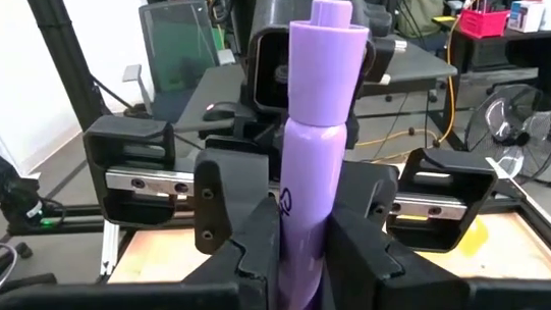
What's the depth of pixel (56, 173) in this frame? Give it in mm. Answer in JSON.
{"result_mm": 2788}
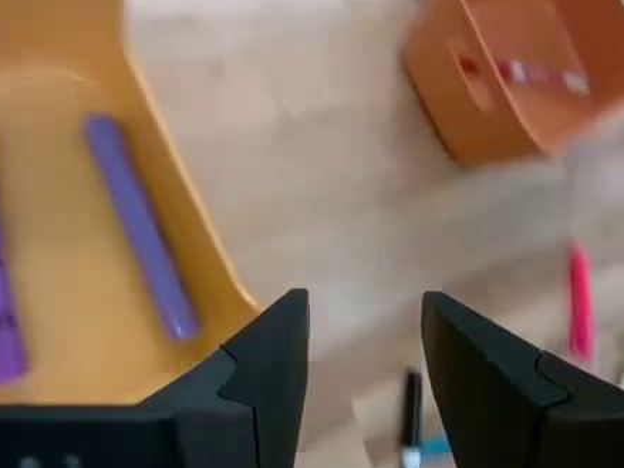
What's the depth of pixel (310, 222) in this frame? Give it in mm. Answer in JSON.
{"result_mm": 291}
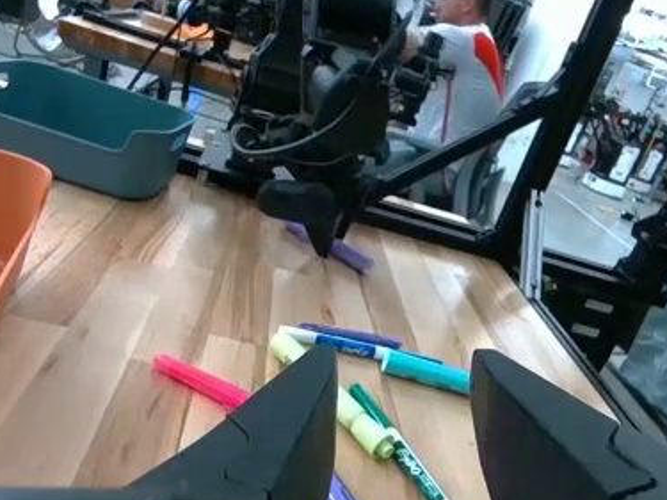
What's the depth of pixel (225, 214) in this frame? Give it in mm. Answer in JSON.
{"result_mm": 658}
